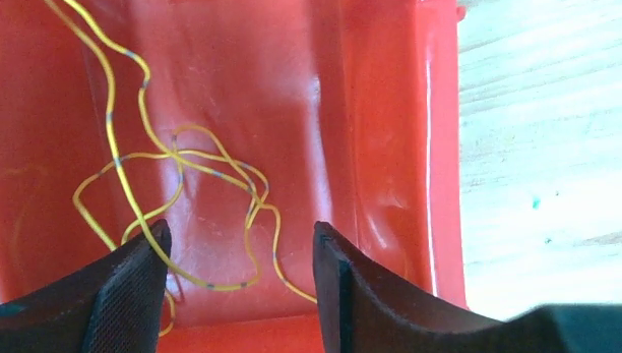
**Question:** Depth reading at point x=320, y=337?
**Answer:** 17.7 centimetres

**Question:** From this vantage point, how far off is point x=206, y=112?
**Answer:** 16.8 centimetres

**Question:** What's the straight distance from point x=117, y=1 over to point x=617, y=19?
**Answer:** 18.9 centimetres

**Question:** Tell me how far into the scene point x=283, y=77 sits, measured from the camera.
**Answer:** 16.8 centimetres

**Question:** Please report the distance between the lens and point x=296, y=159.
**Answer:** 17.6 centimetres

